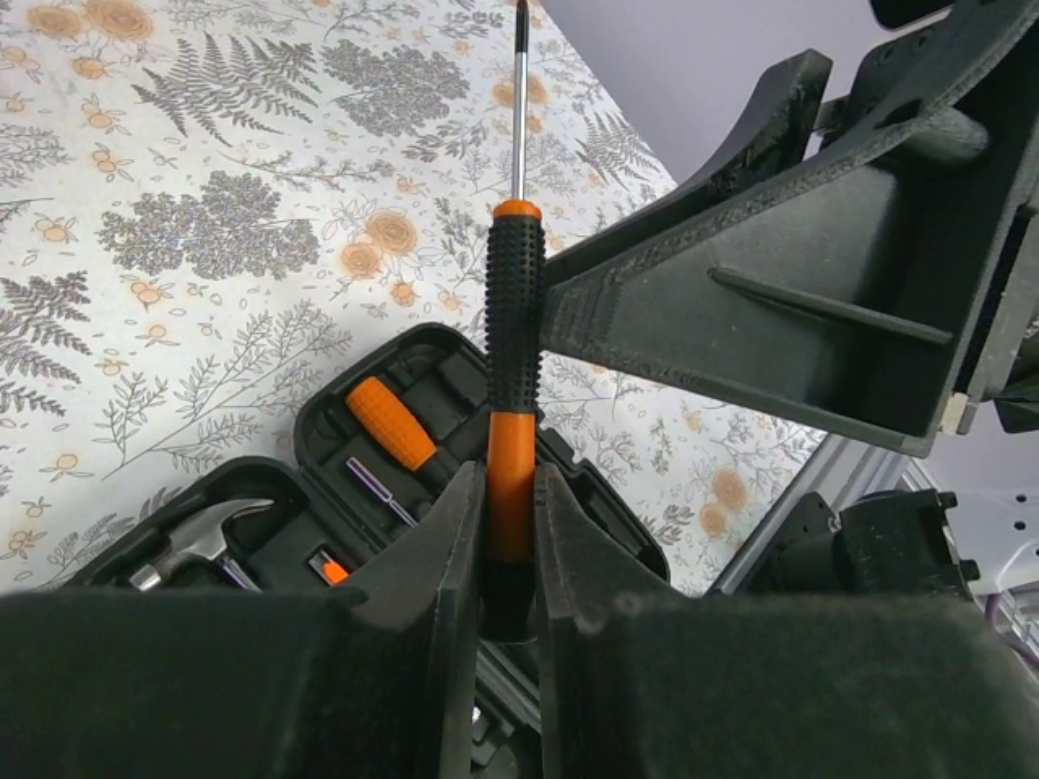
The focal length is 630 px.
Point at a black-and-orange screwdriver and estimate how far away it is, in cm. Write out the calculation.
Location: (517, 236)
Endpoints: (485, 303), (540, 305)
Span in the image = √((540 − 485)² + (305 − 303)²) = 55 px
Physical span ≈ 1.2 cm
Distance from the camera = focal length × physical span ÷ span in the image = 630 × 1.2 ÷ 55 = 13.7 cm
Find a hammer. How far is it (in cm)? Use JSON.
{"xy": [200, 539], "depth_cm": 31.1}
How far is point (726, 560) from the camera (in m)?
0.52
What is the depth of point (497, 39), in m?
0.66
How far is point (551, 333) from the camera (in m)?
0.12
